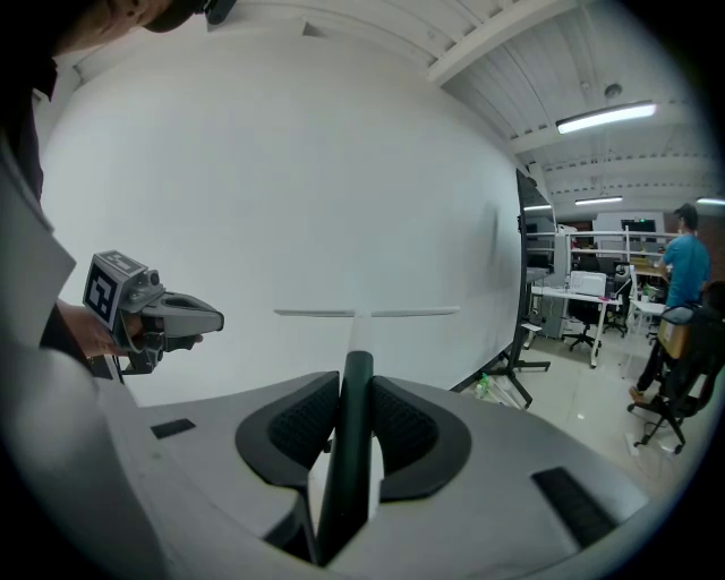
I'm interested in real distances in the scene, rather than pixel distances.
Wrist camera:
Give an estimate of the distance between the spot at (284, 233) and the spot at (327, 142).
Around 18.9 inches

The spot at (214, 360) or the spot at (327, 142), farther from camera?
The spot at (327, 142)

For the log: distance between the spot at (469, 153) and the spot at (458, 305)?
Around 48.5 inches

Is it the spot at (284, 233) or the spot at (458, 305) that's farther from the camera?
The spot at (458, 305)

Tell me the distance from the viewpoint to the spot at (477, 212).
Around 43.1 inches

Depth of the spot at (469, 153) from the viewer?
Around 40.7 inches

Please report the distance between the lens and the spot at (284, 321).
Around 25.8 inches

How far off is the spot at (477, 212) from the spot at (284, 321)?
Around 57.5 inches

